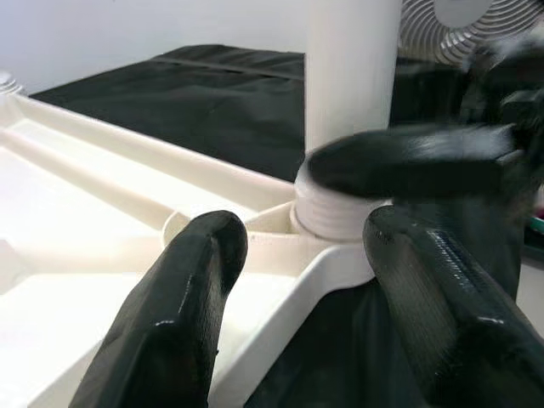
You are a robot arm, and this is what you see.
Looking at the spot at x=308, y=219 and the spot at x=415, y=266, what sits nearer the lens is the spot at x=415, y=266.
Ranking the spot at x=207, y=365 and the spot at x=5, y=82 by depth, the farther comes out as the spot at x=5, y=82.
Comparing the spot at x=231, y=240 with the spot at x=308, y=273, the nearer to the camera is the spot at x=231, y=240.
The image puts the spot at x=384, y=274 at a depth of 3.4 inches.
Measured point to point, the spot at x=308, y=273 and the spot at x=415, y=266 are 3.0 inches apart.
